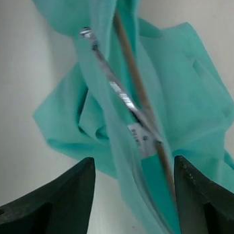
how far ahead of the gripper tips is the t-shirt at column 196, row 107 along its axis
Answer: roughly 146 mm
How far do I shift left or right to line up with the t-shirt at column 196, row 107?
Answer: 70 mm to the right
